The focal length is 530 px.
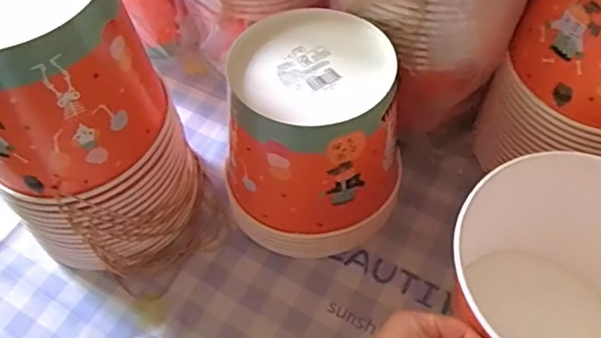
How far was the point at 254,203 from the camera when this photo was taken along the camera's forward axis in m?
0.465

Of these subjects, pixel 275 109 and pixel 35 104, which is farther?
pixel 275 109

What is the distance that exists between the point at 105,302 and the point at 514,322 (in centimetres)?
36.3

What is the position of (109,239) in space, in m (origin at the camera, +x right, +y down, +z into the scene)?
(-0.166, 0.060, 0.460)

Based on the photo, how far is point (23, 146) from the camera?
14.13 inches

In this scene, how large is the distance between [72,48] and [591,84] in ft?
1.201

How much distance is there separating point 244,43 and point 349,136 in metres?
0.120

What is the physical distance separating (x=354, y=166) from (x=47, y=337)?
30.9 cm

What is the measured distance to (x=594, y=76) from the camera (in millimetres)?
396

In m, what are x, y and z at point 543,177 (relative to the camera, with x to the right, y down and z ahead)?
(0.208, 0.006, 0.469)

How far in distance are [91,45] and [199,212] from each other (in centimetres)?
24.0

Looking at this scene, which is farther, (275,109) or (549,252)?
(549,252)

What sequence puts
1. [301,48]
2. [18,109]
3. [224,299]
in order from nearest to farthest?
1. [18,109]
2. [301,48]
3. [224,299]

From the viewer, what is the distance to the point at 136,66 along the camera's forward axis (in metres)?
0.388

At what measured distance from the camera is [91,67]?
345 millimetres

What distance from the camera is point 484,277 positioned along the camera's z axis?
493mm

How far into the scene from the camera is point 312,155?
1.307 feet

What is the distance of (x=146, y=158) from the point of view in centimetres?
42.7

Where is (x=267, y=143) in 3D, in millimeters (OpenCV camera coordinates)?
(-26, -20, 402)

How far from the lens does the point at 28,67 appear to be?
0.315 m

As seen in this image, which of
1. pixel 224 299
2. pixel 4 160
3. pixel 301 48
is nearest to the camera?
pixel 4 160

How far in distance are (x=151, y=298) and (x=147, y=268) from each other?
2.8 centimetres

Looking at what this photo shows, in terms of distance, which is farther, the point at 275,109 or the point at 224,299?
the point at 224,299
